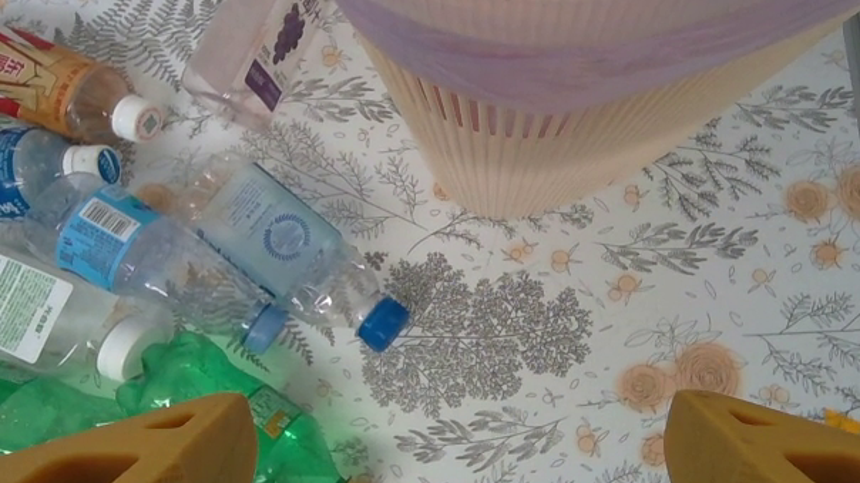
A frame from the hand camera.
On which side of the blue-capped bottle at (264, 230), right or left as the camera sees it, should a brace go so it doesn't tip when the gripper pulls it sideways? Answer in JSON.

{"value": "right"}

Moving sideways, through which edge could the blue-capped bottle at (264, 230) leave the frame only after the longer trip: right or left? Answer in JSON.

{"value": "right"}

